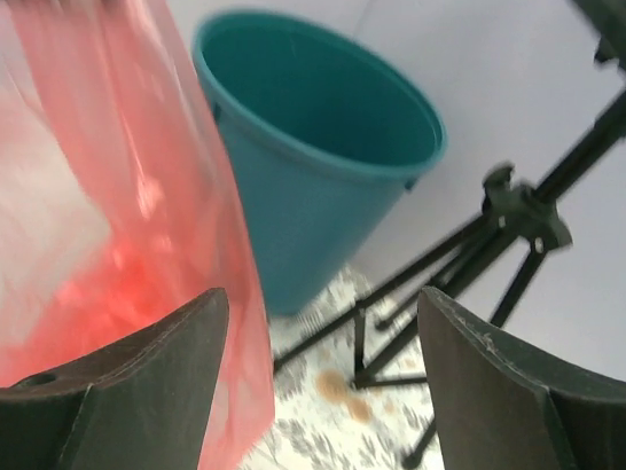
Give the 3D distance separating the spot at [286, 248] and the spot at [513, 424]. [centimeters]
~34.9 cm.
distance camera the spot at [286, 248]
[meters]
~0.418 m.
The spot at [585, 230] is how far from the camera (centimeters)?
~48.4 cm.
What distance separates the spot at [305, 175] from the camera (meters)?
~0.343 m.
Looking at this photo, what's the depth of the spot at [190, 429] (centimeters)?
~11.2 cm.
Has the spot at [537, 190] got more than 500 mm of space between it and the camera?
No.
